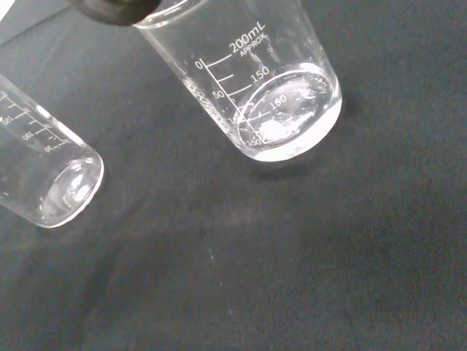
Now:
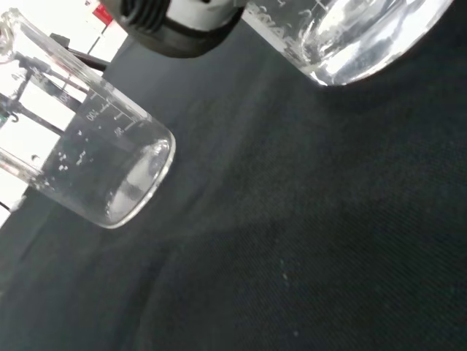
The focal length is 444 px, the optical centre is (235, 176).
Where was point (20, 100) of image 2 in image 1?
out of view
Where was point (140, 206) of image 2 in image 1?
[77, 212]
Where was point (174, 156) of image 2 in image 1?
[104, 173]
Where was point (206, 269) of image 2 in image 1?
[155, 256]
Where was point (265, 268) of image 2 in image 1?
[200, 255]
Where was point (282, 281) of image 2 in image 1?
[212, 261]
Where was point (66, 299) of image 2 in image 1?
[12, 284]
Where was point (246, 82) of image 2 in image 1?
[163, 125]
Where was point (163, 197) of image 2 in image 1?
[100, 206]
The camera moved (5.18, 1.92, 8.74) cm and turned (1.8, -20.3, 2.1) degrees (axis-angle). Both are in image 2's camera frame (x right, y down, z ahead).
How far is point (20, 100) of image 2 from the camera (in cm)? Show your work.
In image 1: out of view, so can't triangulate
Depth by eye ≈ 18.8 cm
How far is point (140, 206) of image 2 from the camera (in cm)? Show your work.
In image 1: (77, 212)
Lens distortion: small
With the camera's turn undone = (77, 212) rotated by (-1.8, 20.3, -2.1) degrees = (242, 226)
Parallax in x = 242 - 140 = 102 px
Pixels from centre = 242 - 235 = 7 px
Depth = (focal length × move right - pixels from centre × move ahead) / parallax = (444 × 5.18 - 7 × 8.74) / 102 = (2299.92 - 61.18) / 102 = 2238.74 / 102 = 21.9 cm
